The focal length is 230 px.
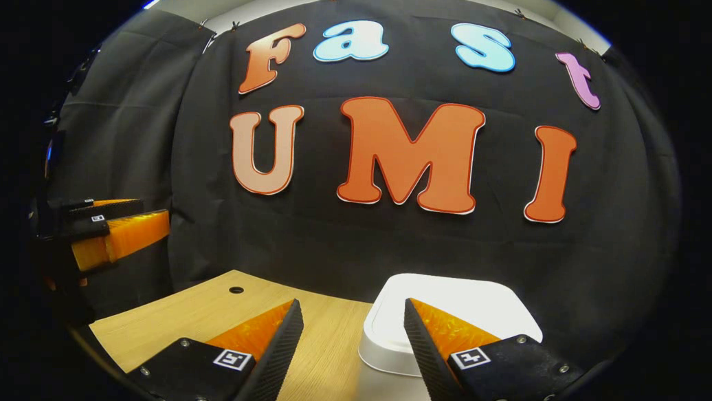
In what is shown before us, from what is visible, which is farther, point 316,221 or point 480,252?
point 316,221

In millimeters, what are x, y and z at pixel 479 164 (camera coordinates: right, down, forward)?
(294, -101, 460)

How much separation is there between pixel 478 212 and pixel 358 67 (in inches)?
20.90

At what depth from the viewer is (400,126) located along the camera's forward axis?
19.49 inches

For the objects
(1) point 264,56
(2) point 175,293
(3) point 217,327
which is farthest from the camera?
(1) point 264,56

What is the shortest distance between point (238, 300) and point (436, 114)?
2.685 feet

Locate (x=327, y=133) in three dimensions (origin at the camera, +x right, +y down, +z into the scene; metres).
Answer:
(-0.074, -0.199, 0.552)

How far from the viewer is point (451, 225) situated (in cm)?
50.5

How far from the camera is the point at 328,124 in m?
0.547

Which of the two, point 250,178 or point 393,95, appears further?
point 250,178

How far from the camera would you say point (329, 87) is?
1.740 feet

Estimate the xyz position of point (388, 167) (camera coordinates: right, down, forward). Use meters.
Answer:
(0.079, -0.090, 0.521)

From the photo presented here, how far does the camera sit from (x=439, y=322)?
10.4cm

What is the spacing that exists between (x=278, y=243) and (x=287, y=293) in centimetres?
20.0

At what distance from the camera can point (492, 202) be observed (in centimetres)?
46.7

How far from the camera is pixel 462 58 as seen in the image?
1.370 ft

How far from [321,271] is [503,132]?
2.202ft

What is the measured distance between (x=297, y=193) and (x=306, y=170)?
0.261 ft

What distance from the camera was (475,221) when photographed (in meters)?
0.487

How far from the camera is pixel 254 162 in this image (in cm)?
63.2

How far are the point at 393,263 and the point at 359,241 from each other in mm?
117

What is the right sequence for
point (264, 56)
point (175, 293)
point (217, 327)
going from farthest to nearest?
point (264, 56)
point (175, 293)
point (217, 327)
